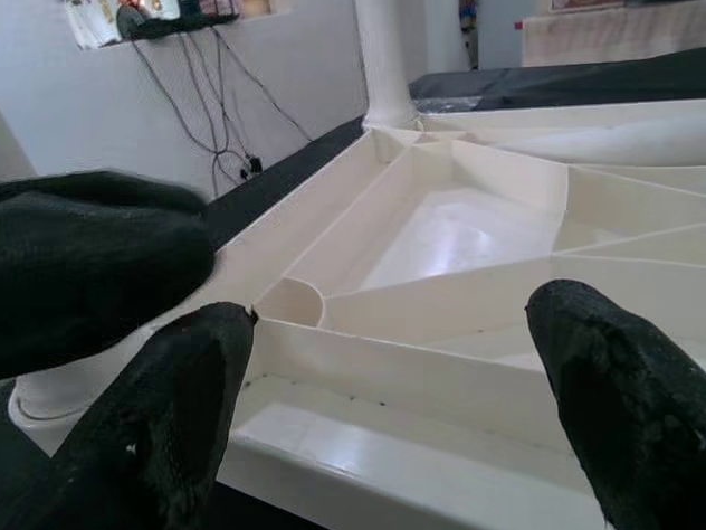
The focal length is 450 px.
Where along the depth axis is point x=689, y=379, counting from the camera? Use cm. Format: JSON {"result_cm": 6.2}
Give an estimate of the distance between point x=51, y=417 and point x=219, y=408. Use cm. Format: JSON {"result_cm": 15.5}
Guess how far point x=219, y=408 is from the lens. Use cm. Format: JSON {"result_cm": 8.2}
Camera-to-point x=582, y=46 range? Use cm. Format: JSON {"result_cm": 107.2}
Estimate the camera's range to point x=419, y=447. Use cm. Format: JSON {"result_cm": 14.9}
